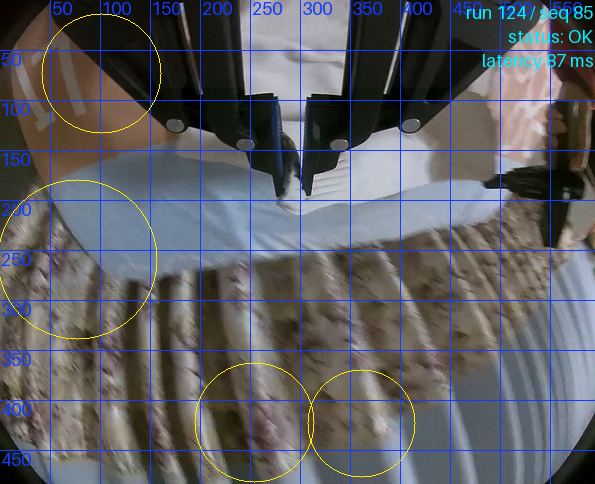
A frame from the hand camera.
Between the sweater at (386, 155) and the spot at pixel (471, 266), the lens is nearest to the sweater at (386, 155).
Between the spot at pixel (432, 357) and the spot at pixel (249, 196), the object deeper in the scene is the spot at pixel (432, 357).
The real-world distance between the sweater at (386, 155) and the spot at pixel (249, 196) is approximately nineteen centimetres.
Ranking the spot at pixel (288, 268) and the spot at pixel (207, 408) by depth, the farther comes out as the spot at pixel (288, 268).
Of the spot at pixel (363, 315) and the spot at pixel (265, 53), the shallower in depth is the spot at pixel (265, 53).
